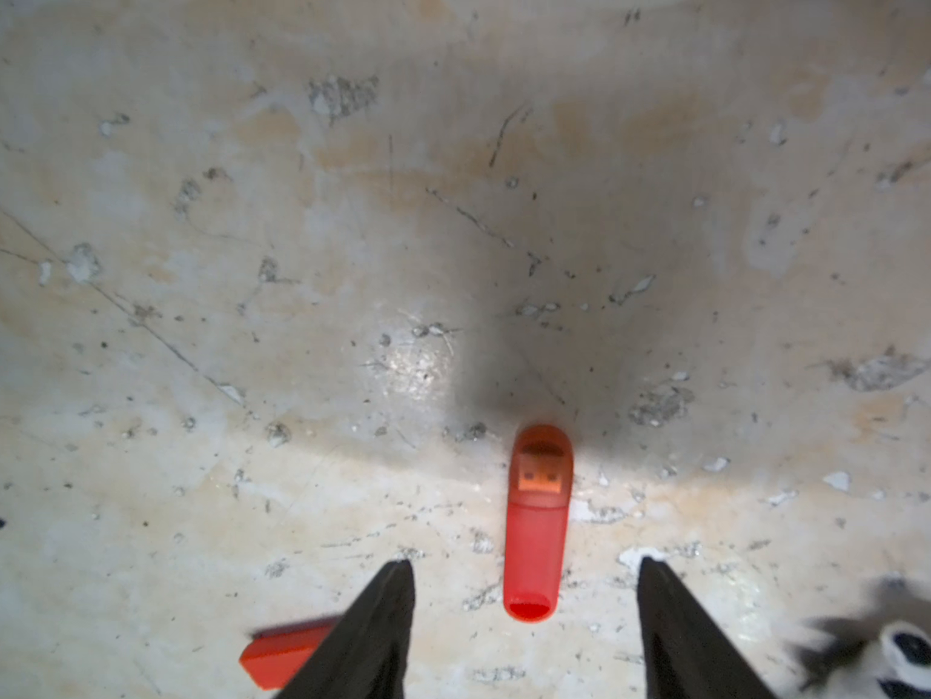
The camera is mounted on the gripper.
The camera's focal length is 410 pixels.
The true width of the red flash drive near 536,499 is 16 millimetres.
